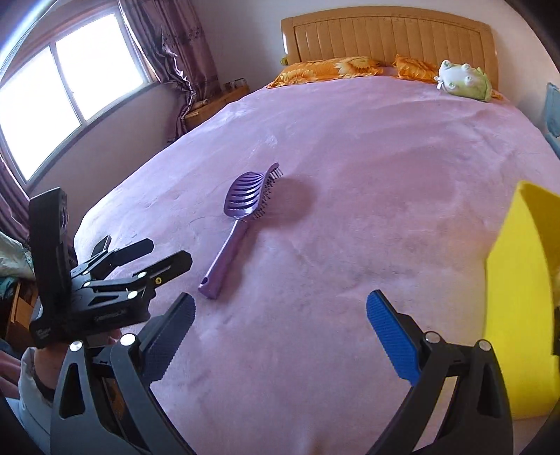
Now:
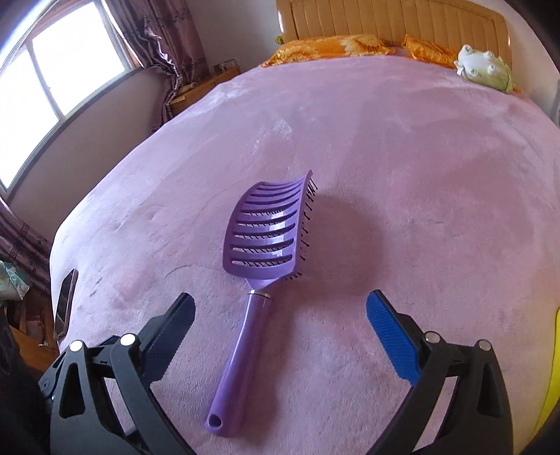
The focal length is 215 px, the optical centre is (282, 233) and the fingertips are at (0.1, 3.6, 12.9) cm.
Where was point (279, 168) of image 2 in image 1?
[263, 165]
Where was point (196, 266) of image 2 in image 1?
[207, 217]
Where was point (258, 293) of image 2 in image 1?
[240, 220]
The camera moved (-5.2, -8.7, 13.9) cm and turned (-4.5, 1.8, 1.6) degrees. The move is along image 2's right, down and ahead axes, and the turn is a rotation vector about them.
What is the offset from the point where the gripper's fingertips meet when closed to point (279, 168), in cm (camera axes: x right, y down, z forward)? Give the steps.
Same point in image 1: (263, 165)
Lens distortion: small
Without the rotation = (263, 165) rotated by (4.5, -1.8, -1.6) degrees = (253, 146)
Parallax in x = 253 - 279 = -26 px
Pixels from centre = 253 - 282 = -29 px
Depth = (focal length × move right - pixels from centre × move ahead) / parallax = (215 × (-5.2) - (-29) × 13.9) / (-26) = (-1118 - (-403.1)) / (-26) = -714.9 / (-26) = 27.5 cm
Right of the camera ≈ -0.4 cm
Down from the camera ≈ -8.5 cm
From the fingertips = (right, down, depth) - fingertips = (-0.4, -8.5, 27.5) - (0.1, 3.6, 12.9) = (-0.5, -12.1, 14.6) cm
Between the fingers? no
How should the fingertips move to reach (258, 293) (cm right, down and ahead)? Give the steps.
Same point in image 1: (240, 220)
Lens distortion: small
Without the rotation = (240, 220) rotated by (4.5, -1.8, -1.6) degrees = (232, 204)
Parallax in y = 204 - 293 = -89 px
Pixels from centre = 204 - 233 = -29 px
Depth = (focal length × move down - pixels from centre × move ahead) / parallax = (215 × (-8.7) - (-29) × 13.9) / (-89) = (-1870.5 - (-403.1)) / (-89) = -1467.4 / (-89) = 16.5 cm
Right of the camera ≈ -1.9 cm
Down from the camera ≈ 4.8 cm
From the fingertips = (right, down, depth) - fingertips = (-1.9, 4.8, 16.5) - (0.1, 3.6, 12.9) = (-2.0, 1.2, 3.6) cm
Between the fingers? no
